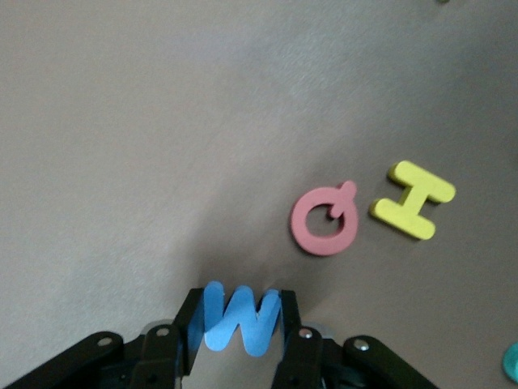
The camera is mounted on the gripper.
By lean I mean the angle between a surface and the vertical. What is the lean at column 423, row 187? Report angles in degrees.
89°.
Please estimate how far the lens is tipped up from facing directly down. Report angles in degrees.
2°.
